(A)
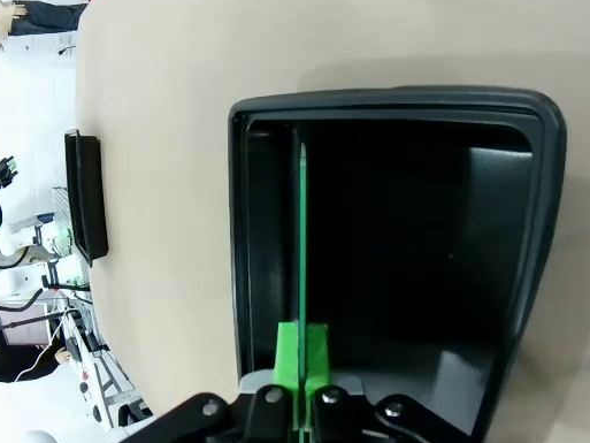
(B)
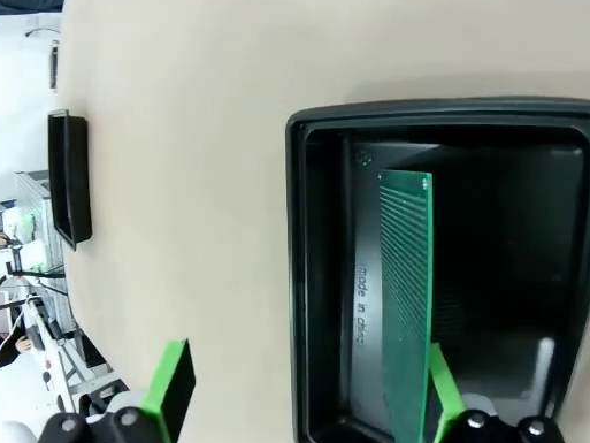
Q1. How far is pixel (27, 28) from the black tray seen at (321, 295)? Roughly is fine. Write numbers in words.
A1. Three thousand four hundred twenty-two millimetres

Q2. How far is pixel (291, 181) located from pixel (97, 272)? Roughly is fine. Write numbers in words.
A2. Four hundred forty-six millimetres

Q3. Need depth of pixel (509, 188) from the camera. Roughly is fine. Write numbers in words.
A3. One hundred forty-eight millimetres

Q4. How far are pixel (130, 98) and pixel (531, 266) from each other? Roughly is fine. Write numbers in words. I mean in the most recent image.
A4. Three hundred seventy-eight millimetres

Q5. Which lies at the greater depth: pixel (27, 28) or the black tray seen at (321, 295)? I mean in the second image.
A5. Pixel (27, 28)

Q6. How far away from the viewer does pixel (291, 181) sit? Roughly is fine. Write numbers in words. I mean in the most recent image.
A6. One hundred ninety-three millimetres

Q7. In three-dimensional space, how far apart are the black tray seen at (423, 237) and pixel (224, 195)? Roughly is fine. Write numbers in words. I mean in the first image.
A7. One hundred forty-seven millimetres

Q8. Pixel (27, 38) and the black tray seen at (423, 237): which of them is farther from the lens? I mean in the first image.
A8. Pixel (27, 38)

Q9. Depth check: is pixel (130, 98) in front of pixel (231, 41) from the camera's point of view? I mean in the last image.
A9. No

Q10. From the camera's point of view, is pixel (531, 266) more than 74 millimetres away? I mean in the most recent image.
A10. Yes

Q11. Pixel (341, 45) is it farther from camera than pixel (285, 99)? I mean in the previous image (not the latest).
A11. Yes

